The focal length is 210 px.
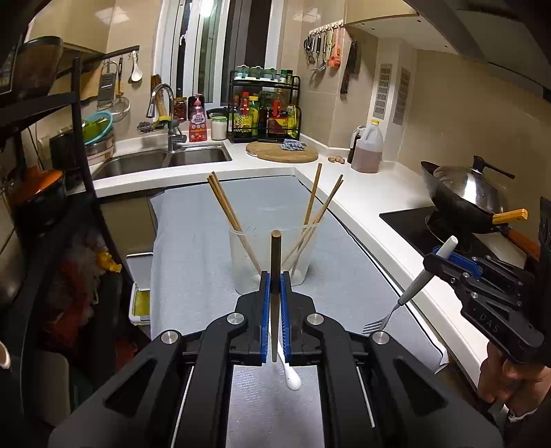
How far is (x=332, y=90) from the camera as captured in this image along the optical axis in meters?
0.833

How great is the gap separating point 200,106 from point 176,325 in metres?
1.116

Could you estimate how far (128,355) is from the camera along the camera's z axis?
23.04 inches

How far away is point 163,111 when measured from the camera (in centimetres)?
99.6

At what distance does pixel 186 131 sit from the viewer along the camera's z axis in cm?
110.6

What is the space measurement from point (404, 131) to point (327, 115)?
0.414 m

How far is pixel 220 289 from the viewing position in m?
0.389

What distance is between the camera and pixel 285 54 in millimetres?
1008

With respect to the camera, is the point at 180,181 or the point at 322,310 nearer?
the point at 322,310

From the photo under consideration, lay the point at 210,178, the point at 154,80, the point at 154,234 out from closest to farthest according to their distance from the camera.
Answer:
1. the point at 210,178
2. the point at 154,234
3. the point at 154,80

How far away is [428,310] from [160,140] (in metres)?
1.415

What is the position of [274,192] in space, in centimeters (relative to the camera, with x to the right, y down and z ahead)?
(-0.6, -10.8, 72.2)

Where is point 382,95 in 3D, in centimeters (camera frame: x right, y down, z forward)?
(52.0, -62.6, 79.3)

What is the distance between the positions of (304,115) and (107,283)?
1.317 metres

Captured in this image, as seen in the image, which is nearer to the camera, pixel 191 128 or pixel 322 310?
pixel 322 310

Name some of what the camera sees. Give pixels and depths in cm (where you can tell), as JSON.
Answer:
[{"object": "grey mat", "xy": [193, 247], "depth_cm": 47.3}, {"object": "single wooden chopstick", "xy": [275, 261], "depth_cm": 11.9}, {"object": "sink", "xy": [161, 160]}, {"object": "white-handled utensil", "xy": [291, 375], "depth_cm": 25.3}, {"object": "wok", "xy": [465, 203]}, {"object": "round cutting board", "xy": [282, 152], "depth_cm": 93.2}]

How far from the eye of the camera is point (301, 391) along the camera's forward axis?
23.9 centimetres

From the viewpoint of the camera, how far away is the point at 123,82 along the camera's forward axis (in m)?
0.760
